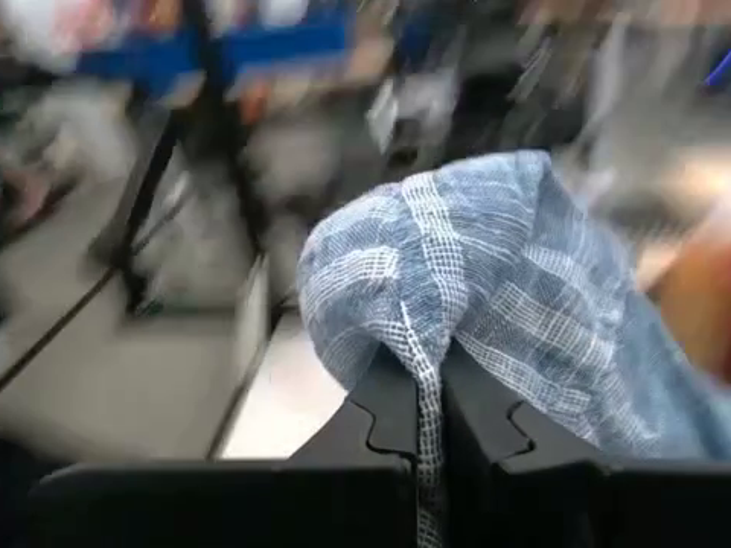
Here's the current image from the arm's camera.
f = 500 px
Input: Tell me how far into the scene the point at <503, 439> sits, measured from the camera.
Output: 0.063 metres
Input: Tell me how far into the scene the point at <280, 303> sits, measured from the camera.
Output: 0.834 metres
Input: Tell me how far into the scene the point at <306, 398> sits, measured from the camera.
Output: 0.699 metres
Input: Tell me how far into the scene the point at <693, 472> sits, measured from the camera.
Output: 0.034 metres
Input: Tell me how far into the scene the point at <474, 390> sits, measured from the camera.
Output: 0.077 metres
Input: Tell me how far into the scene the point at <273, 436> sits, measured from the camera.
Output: 0.641 metres
